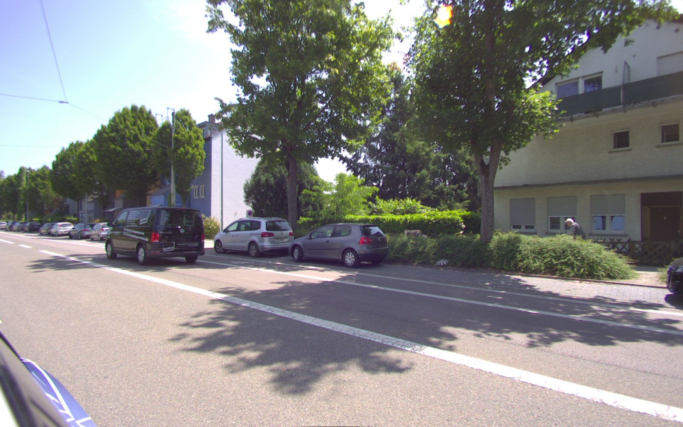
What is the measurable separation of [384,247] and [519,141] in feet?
17.6

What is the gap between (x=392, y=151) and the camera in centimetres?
3369

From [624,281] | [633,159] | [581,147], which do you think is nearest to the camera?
[624,281]

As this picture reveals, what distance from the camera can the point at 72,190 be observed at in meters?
50.4

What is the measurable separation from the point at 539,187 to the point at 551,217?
5.12 ft

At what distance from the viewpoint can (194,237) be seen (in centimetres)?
1095

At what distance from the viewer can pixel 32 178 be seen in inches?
2481

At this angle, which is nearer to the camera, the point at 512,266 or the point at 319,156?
the point at 512,266

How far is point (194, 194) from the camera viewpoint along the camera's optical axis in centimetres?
3558

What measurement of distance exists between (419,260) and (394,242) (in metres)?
1.84

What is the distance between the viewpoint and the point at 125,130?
36.5 meters

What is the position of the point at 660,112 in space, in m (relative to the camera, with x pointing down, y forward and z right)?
(-3.90, 14.34, 13.11)

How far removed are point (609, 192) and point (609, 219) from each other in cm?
115

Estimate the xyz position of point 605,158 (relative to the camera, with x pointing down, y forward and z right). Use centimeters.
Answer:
(-231, 1569, 1191)

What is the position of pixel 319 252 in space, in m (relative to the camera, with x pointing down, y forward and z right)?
(1.39, 12.66, -0.57)

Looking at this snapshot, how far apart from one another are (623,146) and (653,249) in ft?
18.2

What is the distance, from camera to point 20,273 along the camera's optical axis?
980cm

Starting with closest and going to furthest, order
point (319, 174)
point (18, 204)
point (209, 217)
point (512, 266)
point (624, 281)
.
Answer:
point (624, 281)
point (512, 266)
point (209, 217)
point (319, 174)
point (18, 204)

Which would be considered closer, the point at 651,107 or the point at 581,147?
the point at 651,107

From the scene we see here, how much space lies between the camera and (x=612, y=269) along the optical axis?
30.8ft

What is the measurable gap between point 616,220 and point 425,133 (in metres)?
9.41

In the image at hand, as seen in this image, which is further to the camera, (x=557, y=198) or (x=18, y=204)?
(x=18, y=204)

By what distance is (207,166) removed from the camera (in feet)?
111
